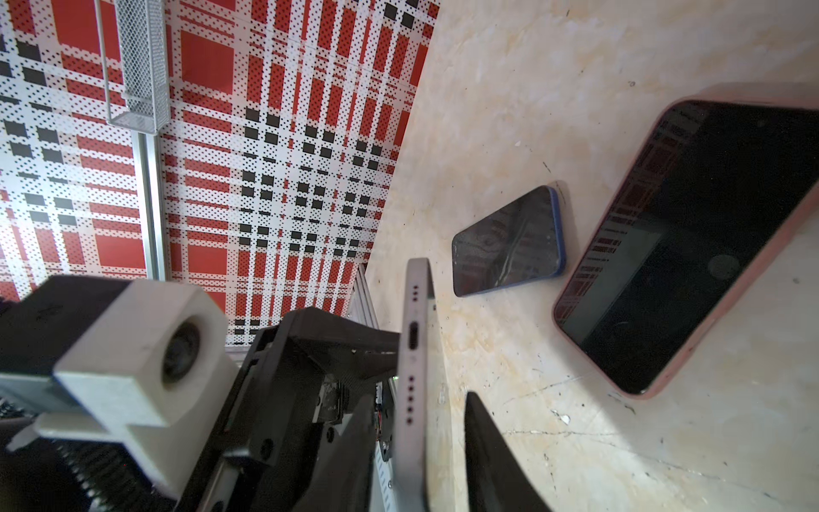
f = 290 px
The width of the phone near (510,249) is 0.070m.
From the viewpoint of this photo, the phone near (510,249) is 0.261m away.
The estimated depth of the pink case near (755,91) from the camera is 0.139m.
